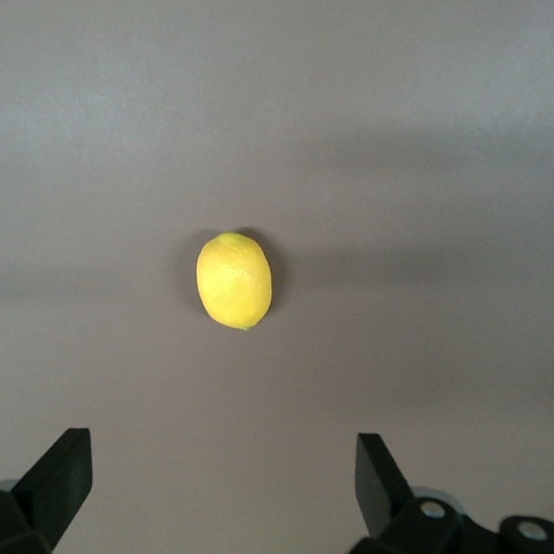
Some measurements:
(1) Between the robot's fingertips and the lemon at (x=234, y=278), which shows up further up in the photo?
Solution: The lemon at (x=234, y=278)
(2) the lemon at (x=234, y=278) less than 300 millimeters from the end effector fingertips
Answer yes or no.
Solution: Yes
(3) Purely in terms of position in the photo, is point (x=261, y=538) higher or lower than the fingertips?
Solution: Lower
